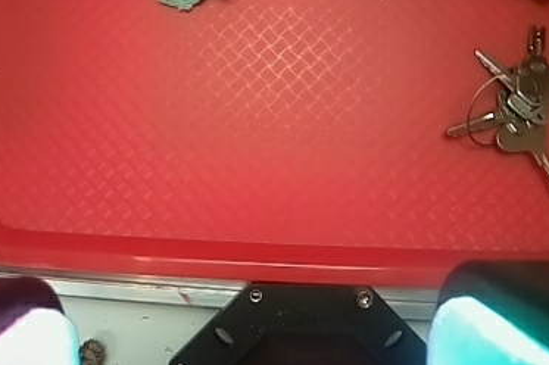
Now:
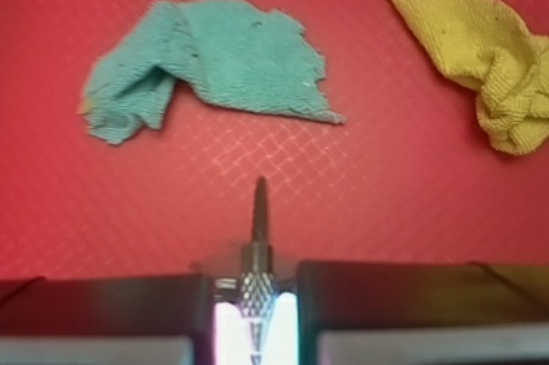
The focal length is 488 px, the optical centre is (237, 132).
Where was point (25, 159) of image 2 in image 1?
[100, 32]
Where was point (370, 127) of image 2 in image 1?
out of view
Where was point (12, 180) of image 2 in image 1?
[89, 53]
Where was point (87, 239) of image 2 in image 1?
[168, 99]
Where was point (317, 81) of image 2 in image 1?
out of view
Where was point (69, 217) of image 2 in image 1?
[149, 81]
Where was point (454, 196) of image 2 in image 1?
[499, 35]
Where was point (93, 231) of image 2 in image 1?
[173, 92]
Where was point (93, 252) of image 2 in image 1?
[175, 111]
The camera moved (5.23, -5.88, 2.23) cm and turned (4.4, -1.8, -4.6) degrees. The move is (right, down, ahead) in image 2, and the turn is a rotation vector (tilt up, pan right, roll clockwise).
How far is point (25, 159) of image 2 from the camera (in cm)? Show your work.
In image 1: (100, 32)
Lens distortion: small
With the camera's turn undone = (100, 32) rotated by (-4.4, 1.8, 4.6) degrees = (125, 61)
Disparity in x = 125 - 25 = 100 px
Pixels from centre = 125 - 237 = -112 px
Depth = (focal length * move right - pixels from centre * move ahead) / disparity = (488 * 5.23 - (-112) * 2.23) / 100 = (2552.24 - (-249.76)) / 100 = 2802 / 100 = 28.0 cm
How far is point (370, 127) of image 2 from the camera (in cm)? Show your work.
In image 1: out of view, so can't triangulate
Estimated depth ≈ 27.2 cm
